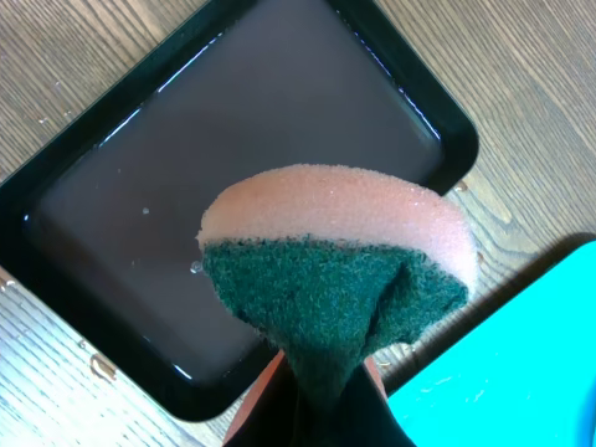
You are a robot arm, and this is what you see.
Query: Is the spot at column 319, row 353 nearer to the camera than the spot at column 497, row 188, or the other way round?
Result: the spot at column 319, row 353
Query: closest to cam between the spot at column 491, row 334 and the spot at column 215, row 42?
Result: the spot at column 215, row 42
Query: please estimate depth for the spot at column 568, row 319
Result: 32.5 centimetres
